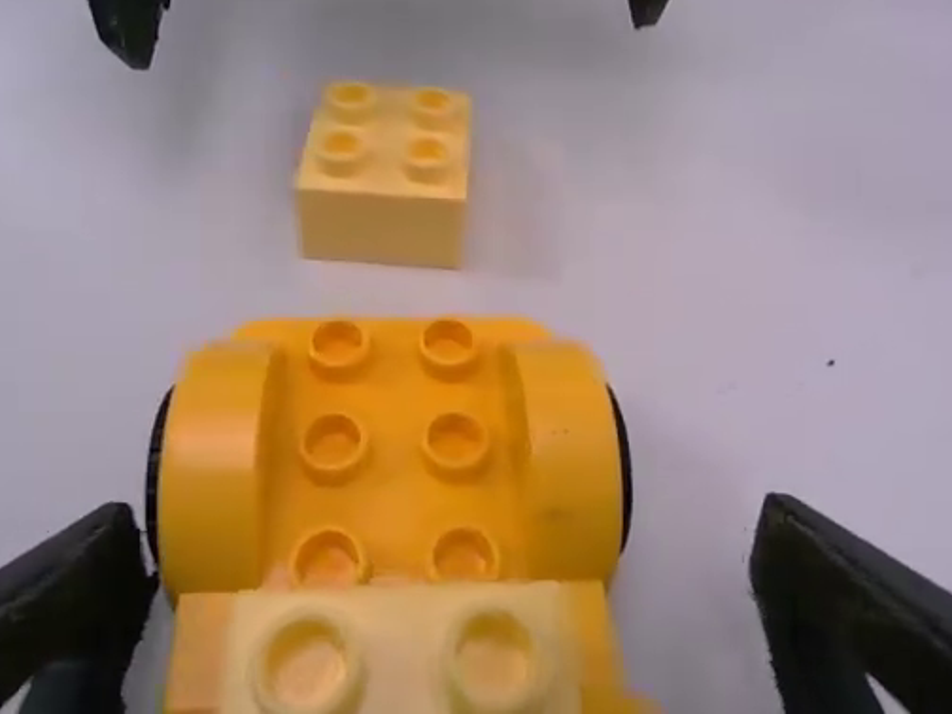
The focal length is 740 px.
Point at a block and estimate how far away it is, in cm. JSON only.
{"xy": [380, 184], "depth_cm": 14.0}
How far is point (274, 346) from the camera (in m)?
0.104
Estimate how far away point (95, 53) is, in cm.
19.9
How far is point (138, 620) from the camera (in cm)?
9.2
